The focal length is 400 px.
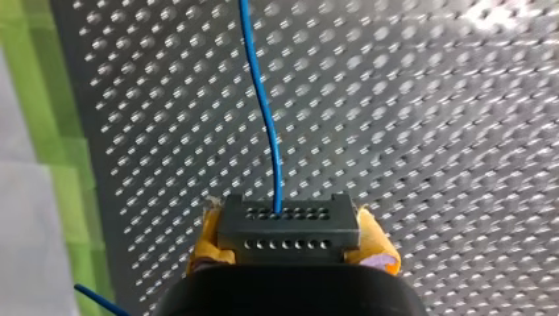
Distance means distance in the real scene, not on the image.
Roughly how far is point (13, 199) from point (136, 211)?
12.3 cm

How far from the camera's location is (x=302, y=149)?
0.331 metres

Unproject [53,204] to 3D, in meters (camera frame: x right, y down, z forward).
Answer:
(-0.215, 0.034, 0.376)

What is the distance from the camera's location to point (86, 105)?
0.336m

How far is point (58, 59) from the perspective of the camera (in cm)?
32.3

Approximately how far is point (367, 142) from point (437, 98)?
0.062m

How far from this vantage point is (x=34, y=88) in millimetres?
334

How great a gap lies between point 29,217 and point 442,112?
389 millimetres

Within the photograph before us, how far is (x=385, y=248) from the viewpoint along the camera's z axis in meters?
0.116

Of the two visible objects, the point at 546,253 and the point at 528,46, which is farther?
the point at 546,253

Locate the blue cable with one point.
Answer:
(264,104)

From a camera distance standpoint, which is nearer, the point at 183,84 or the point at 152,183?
the point at 183,84

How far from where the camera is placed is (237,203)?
0.129m

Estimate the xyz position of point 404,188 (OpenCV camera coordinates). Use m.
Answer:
(0.104, 0.017, 0.335)

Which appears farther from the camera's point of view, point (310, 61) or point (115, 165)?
point (115, 165)

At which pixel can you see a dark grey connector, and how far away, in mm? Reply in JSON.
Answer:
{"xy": [288, 223], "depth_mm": 119}

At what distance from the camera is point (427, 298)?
37.2 cm

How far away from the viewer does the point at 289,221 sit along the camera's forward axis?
0.120 meters

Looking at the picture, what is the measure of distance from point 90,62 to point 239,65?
12.2cm
